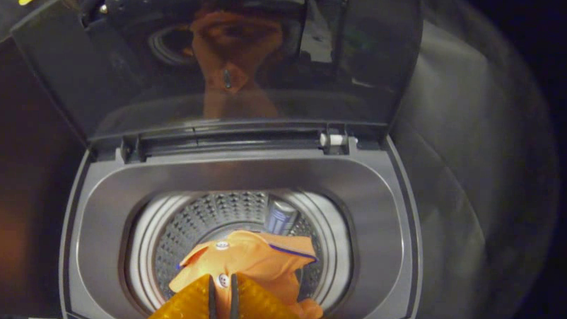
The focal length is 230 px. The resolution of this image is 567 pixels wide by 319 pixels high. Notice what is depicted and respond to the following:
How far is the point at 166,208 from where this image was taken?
24.7 cm

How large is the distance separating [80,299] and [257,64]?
31.7 cm

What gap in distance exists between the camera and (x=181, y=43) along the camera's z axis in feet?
0.52

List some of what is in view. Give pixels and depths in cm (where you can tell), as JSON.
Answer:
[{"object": "orange garment", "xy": [254, 256]}, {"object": "grey top-loading washing machine", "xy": [100, 212], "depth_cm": 18.6}]

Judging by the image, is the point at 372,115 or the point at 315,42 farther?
the point at 372,115

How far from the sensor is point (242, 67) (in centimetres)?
18.9

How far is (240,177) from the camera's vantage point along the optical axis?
24.5cm

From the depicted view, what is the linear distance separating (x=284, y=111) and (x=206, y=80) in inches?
3.36

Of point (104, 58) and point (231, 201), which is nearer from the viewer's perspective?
point (104, 58)

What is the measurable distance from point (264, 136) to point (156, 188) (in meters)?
0.15

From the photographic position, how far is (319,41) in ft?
0.58

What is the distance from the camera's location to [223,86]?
20.1 centimetres

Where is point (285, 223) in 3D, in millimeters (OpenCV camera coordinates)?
(4, 90, 272)

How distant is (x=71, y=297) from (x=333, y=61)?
0.38m

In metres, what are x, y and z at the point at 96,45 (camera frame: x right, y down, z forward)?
(-0.153, -0.131, 0.127)

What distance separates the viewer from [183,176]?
23.3cm

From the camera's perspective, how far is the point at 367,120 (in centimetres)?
25.4
